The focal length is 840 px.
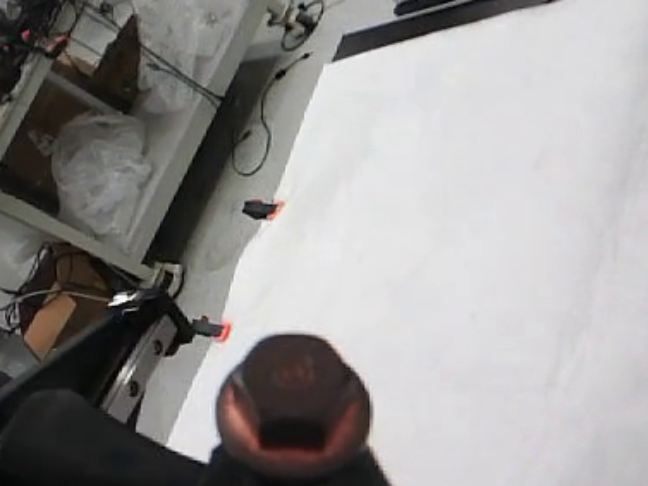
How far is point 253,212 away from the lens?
78.8cm

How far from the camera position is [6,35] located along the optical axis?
2.31m

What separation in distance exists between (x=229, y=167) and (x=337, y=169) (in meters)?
1.79

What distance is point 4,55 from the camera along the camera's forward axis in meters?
2.25

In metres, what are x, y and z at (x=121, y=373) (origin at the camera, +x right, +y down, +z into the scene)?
(-0.040, 0.026, 0.165)

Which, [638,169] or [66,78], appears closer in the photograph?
[638,169]

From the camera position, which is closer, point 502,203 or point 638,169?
point 638,169

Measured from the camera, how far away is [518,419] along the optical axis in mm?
481

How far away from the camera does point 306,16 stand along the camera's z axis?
2.53 metres

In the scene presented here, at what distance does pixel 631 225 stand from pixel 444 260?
136 millimetres

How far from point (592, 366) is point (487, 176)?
17.1cm

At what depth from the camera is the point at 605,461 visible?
0.43 m

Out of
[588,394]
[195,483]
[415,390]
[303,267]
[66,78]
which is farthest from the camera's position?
[66,78]

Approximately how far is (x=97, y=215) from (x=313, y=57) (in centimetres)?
77.8

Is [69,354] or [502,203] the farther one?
[502,203]

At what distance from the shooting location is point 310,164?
771 mm

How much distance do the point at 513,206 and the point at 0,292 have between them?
218.7 cm

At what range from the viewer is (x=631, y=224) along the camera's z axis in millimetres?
481

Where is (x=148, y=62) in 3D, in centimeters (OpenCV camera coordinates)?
(-54.1, -55.7, 259.1)

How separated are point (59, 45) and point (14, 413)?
2.24 m

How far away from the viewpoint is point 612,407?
441 mm

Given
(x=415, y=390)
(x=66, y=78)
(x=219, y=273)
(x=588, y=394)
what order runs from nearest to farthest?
(x=588, y=394), (x=415, y=390), (x=219, y=273), (x=66, y=78)

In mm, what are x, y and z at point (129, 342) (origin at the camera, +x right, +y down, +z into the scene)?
(-39, 20, 166)
